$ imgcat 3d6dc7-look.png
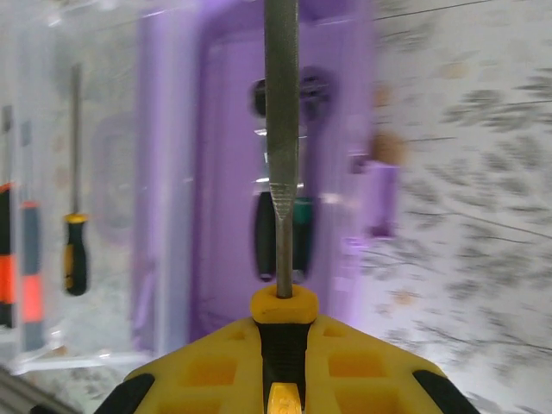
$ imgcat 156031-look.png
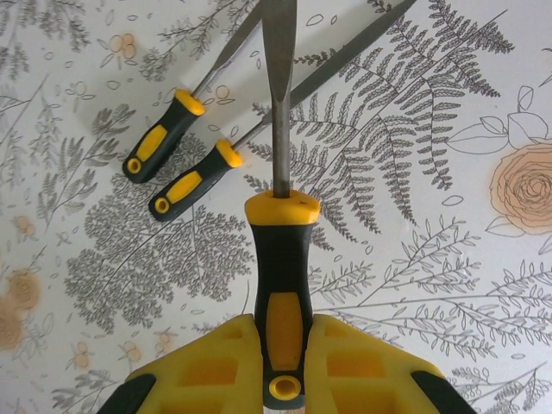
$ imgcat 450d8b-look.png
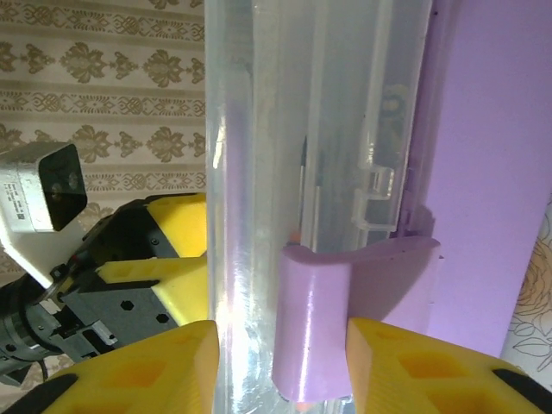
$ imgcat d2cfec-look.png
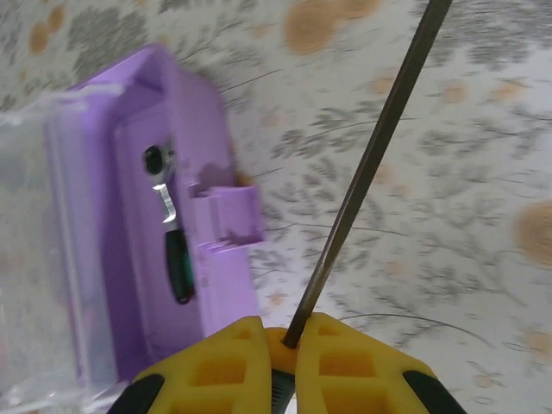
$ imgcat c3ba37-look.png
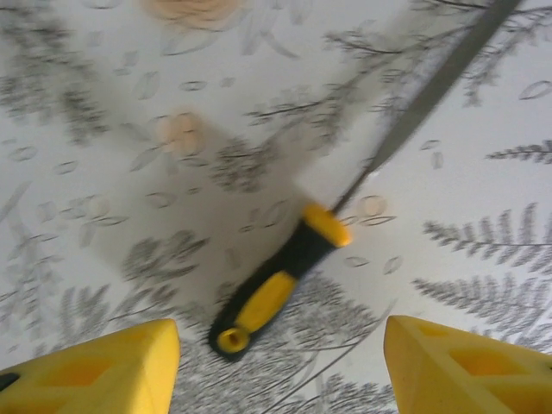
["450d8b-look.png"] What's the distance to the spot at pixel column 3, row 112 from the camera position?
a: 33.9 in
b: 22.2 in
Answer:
b
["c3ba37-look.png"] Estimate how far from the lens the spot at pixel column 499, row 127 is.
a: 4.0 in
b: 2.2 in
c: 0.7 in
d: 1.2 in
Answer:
a
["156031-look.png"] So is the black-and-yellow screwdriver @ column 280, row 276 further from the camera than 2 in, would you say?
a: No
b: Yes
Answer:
b
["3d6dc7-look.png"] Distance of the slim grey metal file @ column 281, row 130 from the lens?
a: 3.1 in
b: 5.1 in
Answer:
a
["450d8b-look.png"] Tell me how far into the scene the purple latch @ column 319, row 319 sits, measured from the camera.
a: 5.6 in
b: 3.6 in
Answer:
b
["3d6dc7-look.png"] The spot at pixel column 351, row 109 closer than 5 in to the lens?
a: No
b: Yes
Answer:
a
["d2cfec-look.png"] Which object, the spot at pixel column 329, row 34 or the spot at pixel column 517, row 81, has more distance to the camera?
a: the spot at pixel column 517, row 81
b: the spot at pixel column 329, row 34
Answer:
b
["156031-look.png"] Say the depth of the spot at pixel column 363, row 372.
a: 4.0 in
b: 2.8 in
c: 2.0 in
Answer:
b
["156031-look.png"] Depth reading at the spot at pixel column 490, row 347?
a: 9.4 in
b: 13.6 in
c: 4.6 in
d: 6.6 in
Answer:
d
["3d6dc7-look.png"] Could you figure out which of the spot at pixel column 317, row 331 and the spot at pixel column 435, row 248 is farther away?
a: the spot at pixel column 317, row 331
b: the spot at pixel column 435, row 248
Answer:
b
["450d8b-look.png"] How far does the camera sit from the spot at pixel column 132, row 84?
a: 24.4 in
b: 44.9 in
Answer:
a
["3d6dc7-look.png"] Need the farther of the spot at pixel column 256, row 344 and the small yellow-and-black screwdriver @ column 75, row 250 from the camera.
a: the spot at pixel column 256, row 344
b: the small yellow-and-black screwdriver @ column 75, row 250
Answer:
b
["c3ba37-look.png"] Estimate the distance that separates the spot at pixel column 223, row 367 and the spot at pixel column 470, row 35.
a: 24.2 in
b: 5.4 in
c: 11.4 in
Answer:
b
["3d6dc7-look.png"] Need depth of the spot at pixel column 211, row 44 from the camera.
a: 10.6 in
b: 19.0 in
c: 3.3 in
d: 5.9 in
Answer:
a
